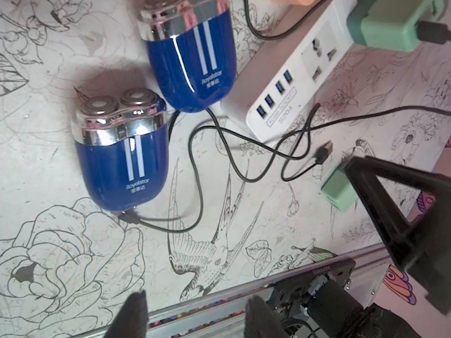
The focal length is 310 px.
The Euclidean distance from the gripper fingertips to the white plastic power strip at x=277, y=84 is 17.5cm.
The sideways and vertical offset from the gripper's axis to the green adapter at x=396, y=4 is 14.0cm to the right and 7.0cm up.
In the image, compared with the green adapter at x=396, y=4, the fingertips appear lower.
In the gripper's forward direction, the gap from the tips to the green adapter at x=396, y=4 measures 17.1cm.
